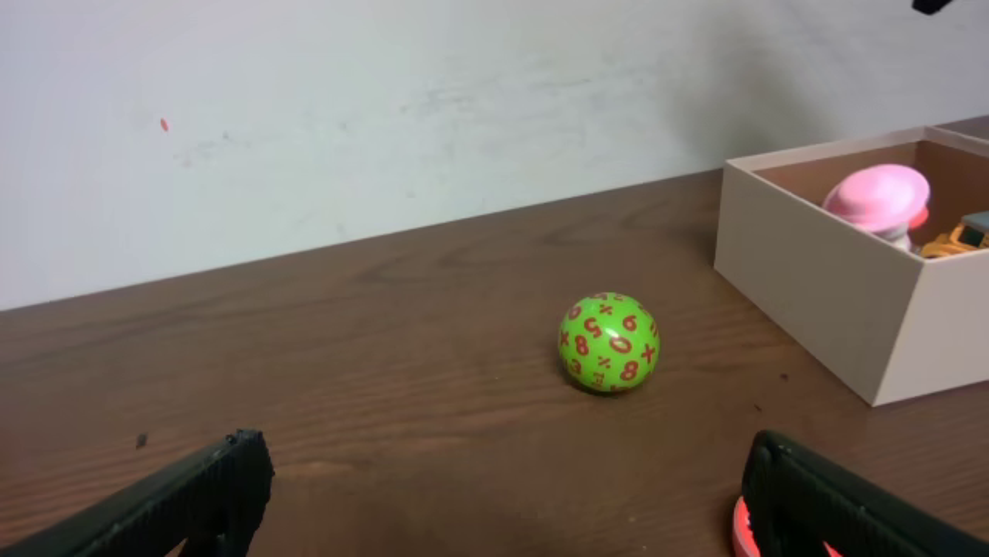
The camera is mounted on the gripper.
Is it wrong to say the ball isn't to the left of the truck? yes
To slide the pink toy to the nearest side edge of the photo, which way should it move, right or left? right
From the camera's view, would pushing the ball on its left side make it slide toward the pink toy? yes
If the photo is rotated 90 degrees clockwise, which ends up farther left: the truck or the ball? the ball
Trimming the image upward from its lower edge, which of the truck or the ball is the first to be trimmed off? the ball
